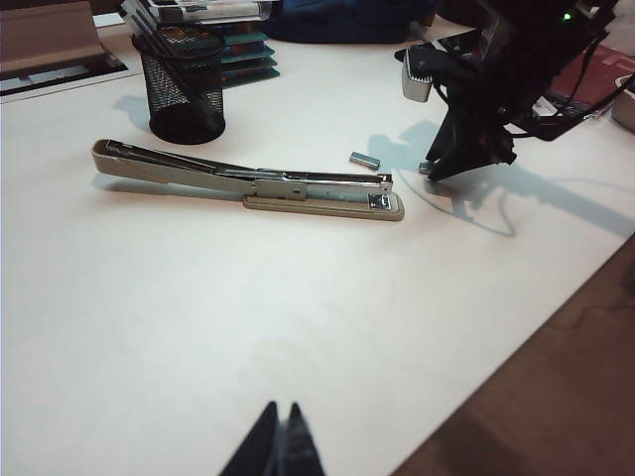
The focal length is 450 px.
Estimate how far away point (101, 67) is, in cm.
58.6
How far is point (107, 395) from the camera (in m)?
0.296
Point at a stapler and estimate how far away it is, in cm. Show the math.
Position in the image: (299, 182)
Endpoints: (95, 163), (402, 201)
Apparent size = sqrt((402 - 95)**2 + (201 - 163)**2) = 309 px
True size ~ 29.3 cm
Depth = focal length * true size / apparent size = 450 * 29.3 / 309 = 42.7 cm
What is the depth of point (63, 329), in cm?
32.4
